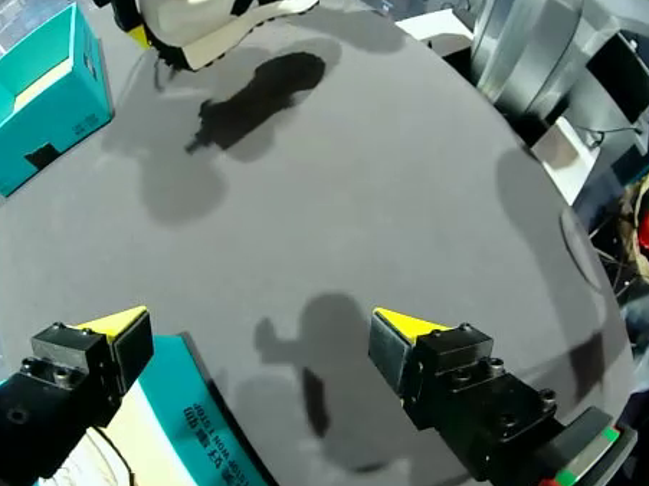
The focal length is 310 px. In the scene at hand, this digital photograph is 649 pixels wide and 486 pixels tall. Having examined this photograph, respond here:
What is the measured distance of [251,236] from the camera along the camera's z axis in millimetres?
370

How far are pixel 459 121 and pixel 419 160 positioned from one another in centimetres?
12.3

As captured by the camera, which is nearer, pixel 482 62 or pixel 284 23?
pixel 284 23

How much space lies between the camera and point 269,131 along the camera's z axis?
41.6 centimetres

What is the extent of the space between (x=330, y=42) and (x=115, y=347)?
58.5cm

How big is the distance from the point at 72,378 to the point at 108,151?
0.486 m

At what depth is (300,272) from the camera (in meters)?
0.361

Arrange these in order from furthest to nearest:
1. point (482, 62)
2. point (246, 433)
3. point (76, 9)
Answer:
point (482, 62) → point (76, 9) → point (246, 433)

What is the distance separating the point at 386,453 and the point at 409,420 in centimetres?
5.0

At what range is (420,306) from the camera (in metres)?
0.357

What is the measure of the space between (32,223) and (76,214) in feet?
0.391

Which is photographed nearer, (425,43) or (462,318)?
(462,318)

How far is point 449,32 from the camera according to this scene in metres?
0.852

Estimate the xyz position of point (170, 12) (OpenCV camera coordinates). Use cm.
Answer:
(-14.0, -22.0, 20.0)

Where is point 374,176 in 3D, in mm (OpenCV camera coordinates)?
(70, -89, 404)

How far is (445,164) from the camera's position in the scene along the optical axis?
1.366ft

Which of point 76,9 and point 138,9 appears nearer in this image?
point 138,9

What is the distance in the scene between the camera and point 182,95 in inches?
16.97

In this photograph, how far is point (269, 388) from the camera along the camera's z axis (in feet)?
1.048

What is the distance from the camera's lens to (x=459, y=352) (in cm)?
8.0

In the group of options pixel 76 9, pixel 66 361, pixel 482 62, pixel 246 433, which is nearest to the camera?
pixel 66 361

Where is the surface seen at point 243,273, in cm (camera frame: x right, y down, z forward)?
(-9.6, 3.8, 35.6)

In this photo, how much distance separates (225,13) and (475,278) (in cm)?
43.5
